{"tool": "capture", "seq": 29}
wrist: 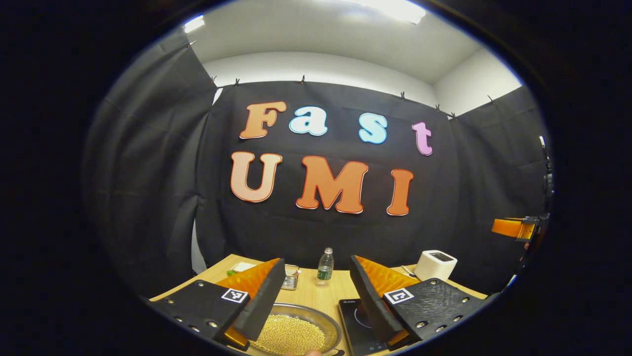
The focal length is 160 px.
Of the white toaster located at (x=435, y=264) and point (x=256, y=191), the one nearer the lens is the white toaster located at (x=435, y=264).
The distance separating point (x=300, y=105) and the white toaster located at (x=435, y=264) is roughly 1210 millimeters.
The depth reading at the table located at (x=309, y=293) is 492 millimeters.
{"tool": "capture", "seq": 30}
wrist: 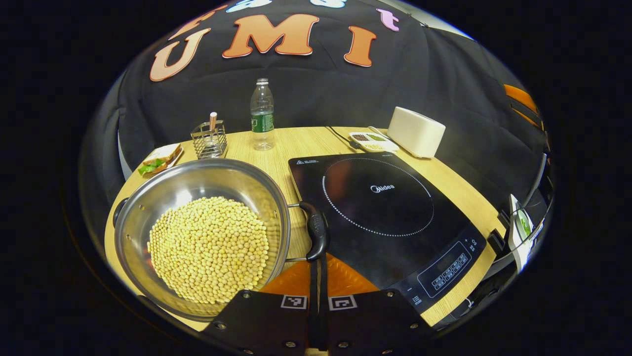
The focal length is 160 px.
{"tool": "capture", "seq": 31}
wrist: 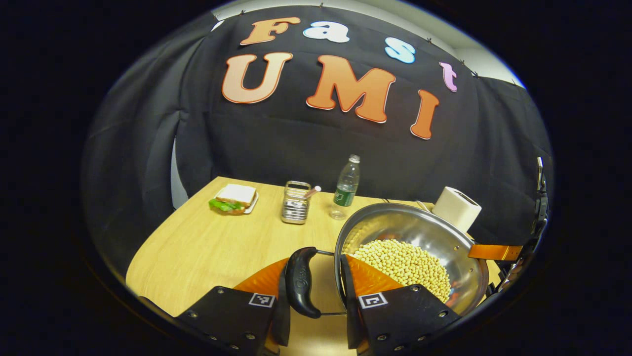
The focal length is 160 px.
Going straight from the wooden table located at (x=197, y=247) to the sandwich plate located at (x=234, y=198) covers 198 millimeters.
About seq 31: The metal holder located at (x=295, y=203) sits 438 millimeters from the camera.
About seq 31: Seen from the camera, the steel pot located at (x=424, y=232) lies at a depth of 239 millimeters.
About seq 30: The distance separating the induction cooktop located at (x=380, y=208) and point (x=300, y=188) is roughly 120 millimeters.
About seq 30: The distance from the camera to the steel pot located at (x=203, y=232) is 178 millimeters.
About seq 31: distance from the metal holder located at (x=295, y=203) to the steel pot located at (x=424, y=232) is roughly 339 millimeters
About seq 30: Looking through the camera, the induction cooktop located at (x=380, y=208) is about 209 millimeters away.
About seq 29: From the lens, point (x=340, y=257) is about 824 millimeters away.
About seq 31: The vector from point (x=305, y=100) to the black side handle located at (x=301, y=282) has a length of 668 millimeters.
